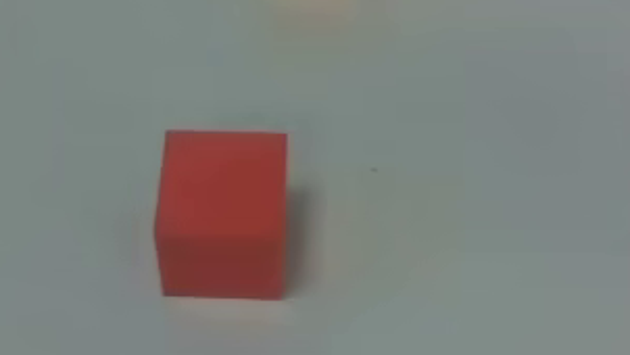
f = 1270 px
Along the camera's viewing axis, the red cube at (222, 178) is 40 centimeters out.
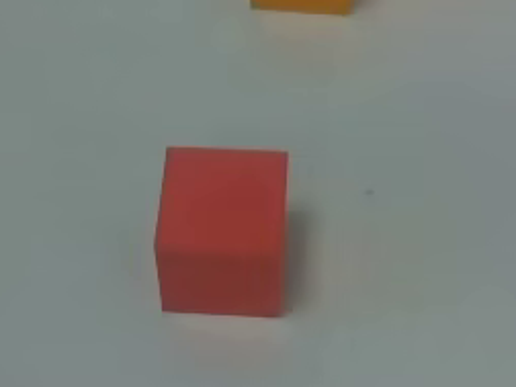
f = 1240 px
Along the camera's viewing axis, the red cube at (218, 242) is 39 centimeters out.
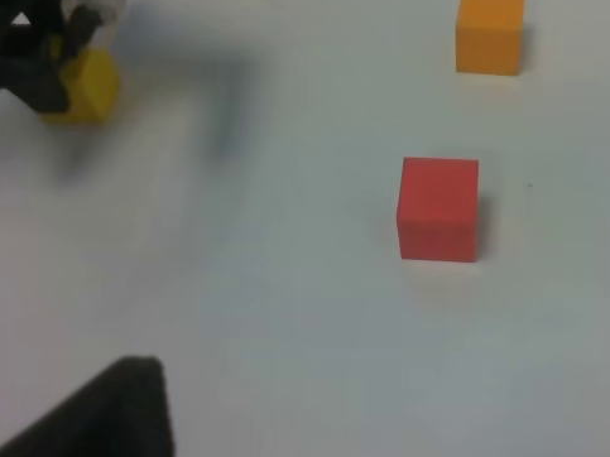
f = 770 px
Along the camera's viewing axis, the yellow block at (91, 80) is 47 centimeters out.
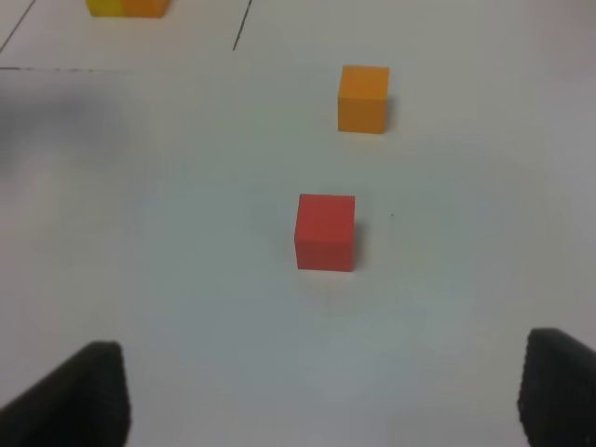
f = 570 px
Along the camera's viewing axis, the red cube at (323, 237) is 38 centimeters out.
